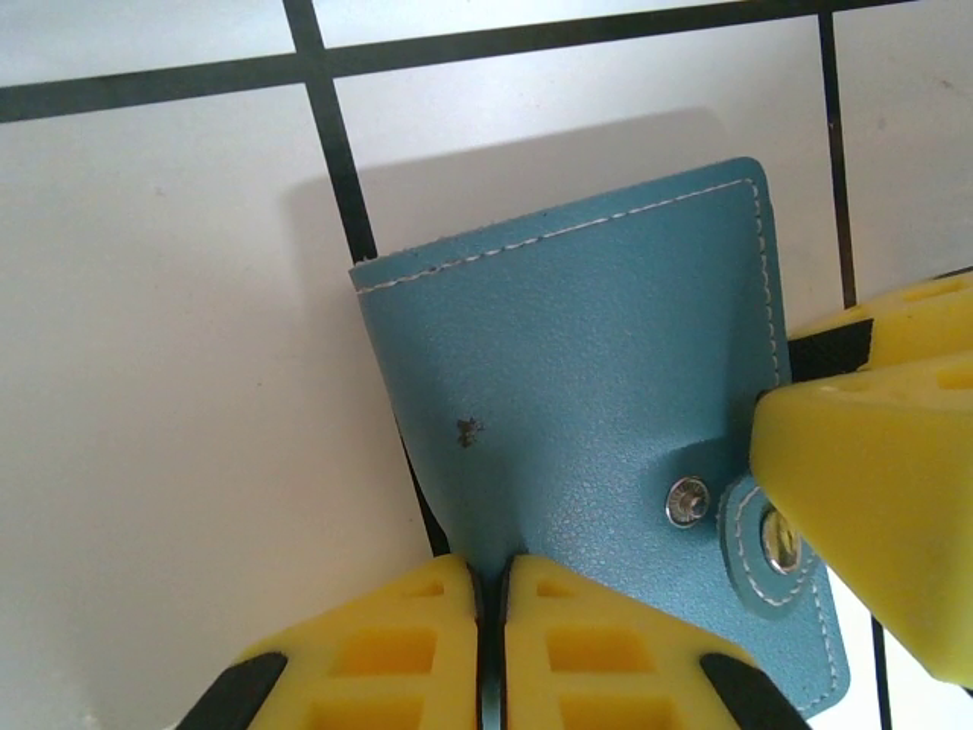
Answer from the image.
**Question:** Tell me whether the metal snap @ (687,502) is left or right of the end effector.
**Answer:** Right

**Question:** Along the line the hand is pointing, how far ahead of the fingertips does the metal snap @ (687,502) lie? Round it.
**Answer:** Roughly 1 centimetre

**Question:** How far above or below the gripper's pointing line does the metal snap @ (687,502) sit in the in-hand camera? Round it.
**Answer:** Up 1 centimetre

